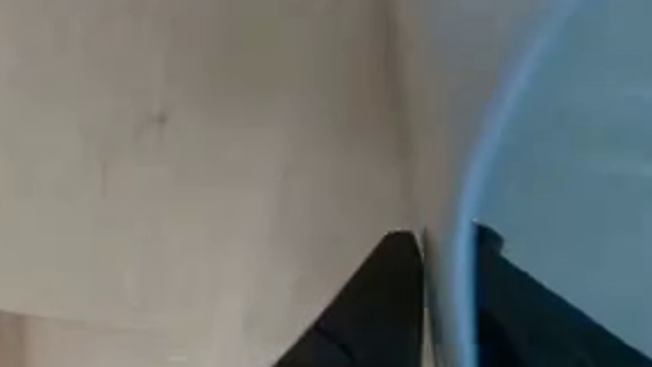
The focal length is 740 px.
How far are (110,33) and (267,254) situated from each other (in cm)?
4.8

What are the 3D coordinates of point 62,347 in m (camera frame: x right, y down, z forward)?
(-0.050, 0.031, 0.146)

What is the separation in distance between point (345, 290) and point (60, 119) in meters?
0.063

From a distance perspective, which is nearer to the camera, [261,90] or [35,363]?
[261,90]

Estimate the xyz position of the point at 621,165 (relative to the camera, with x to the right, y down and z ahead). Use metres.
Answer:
(0.053, -0.003, 0.130)

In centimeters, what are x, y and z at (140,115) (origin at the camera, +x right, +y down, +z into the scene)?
(-3.0, -1.1, 12.4)

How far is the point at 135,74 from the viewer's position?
0.120 metres

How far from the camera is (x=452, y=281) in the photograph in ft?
0.310

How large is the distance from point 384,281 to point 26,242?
0.075m

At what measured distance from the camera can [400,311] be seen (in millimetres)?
80

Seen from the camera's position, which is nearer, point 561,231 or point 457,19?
point 457,19

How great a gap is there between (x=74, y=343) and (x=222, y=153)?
0.162 feet

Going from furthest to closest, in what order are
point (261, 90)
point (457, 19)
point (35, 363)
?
point (35, 363) > point (261, 90) > point (457, 19)

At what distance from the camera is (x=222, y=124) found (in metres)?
0.125

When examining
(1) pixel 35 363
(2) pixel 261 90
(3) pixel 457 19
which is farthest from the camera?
(1) pixel 35 363

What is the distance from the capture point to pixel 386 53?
12.1 centimetres

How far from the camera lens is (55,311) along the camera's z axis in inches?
5.57

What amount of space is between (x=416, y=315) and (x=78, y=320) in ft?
0.276

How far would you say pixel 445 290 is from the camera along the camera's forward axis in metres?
0.097

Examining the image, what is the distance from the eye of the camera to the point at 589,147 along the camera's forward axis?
128 millimetres

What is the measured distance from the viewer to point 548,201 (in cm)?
13.2

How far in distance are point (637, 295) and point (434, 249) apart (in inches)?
2.41

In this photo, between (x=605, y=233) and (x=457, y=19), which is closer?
(x=457, y=19)
